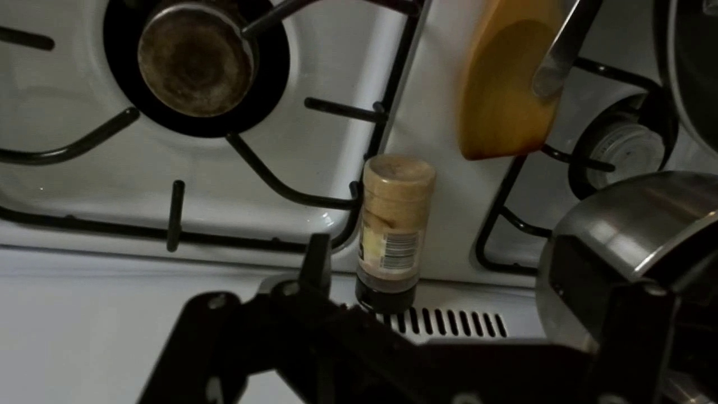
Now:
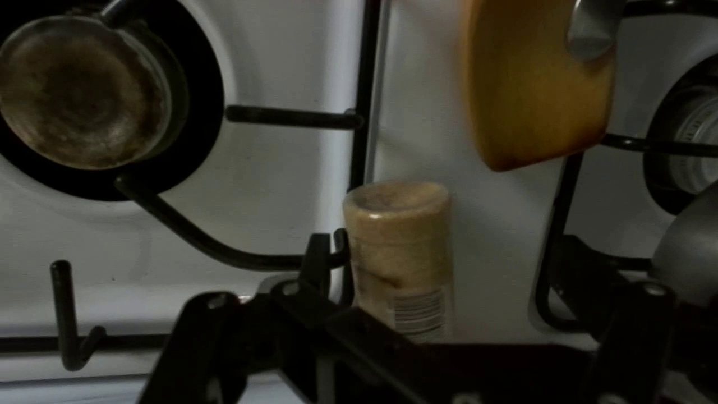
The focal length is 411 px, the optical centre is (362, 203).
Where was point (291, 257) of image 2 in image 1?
[326, 198]
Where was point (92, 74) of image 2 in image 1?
[206, 51]
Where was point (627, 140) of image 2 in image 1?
[555, 152]
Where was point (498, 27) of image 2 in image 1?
[489, 66]
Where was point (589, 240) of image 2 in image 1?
[521, 210]
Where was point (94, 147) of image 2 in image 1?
[199, 101]
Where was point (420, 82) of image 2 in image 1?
[430, 91]
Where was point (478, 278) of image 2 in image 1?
[440, 226]
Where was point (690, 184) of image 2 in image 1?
[596, 182]
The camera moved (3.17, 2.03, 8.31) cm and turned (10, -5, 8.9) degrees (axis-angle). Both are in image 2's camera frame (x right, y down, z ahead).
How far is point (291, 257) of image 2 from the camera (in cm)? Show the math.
Same point in image 1: (326, 198)
Lens distortion: small
Without the rotation = (326, 198) rotated by (-10, 5, -8.9) degrees = (367, 273)
Shift in x = 367 - 291 = 76 px
Pixels from centre = 367 - 362 = 5 px
Depth = (focal length × move right - pixels from centre × move ahead) / shift = (411 × 3.17 - 5 × 8.31) / 76 = (1302.87 - 41.55) / 76 = 1261.32 / 76 = 16.6 cm
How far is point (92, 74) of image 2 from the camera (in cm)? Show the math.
Same point in image 1: (206, 51)
Lens distortion: small
Without the rotation = (206, 51) rotated by (-10, 5, -8.9) degrees = (237, 152)
Shift in x = 237 - 92 = 145 px
Pixels from centre = 237 - 362 = -125 px
Depth = (focal length × move right - pixels from centre × move ahead) / shift = (411 × 3.17 - (-125) × 8.31) / 145 = (1302.87 - (-1038.75)) / 145 = 2341.62 / 145 = 16.1 cm
